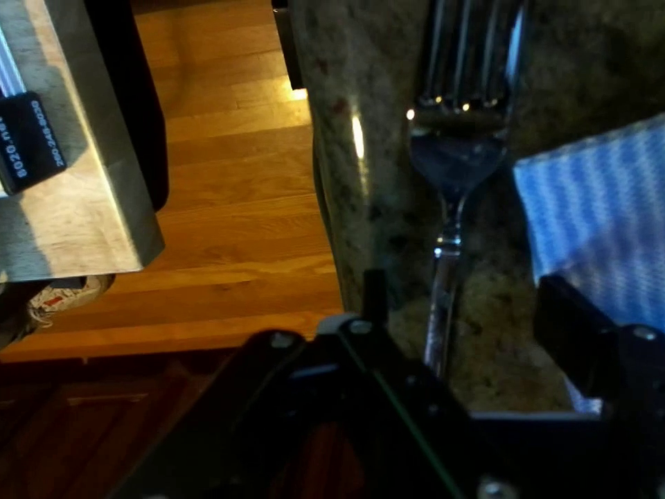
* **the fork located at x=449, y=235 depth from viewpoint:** 6.1 in
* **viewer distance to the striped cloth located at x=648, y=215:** 5.3 in
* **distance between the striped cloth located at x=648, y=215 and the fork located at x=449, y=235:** 2.2 in
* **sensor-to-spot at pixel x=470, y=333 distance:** 6.9 in
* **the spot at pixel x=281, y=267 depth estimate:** 51.1 in
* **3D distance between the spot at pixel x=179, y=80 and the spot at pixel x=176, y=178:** 8.9 in
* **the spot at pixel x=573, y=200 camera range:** 5.5 in
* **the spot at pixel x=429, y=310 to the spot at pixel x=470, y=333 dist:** 0.7 in
